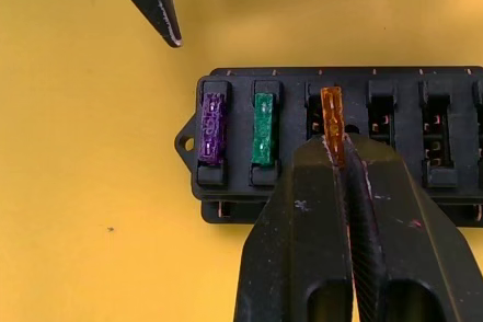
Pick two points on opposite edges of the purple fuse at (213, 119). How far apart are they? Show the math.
Actual span ~ 2.0 cm
Endpoints: (210, 164), (216, 93)
Span in pixels = sqrt((216 - 210)**2 + (164 - 93)**2) = 71 px
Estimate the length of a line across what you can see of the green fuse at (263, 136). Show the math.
Actual span ~ 1.9 cm
Endpoints: (262, 164), (265, 93)
Span in pixels = sqrt((265 - 262)**2 + (164 - 93)**2) = 71 px
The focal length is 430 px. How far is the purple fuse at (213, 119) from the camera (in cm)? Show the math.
Distance from the camera = focal length * actual span / span in pixels = 430 * 2.0 / 71 = 12.1 cm
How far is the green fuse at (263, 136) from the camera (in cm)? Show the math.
Distance from the camera = focal length * actual span / span in pixels = 430 * 1.9 / 71 = 11.5 cm
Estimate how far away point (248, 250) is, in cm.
6.3
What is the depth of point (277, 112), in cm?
11.9
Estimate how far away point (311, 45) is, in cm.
15.3
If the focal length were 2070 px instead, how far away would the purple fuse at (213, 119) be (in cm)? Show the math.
Distance from the camera = focal length * actual span / span in pixels = 2070 * 2.0 / 71 = 58.3 cm
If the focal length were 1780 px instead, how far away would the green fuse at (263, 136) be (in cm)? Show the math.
Distance from the camera = focal length * actual span / span in pixels = 1780 * 1.9 / 71 = 47.6 cm
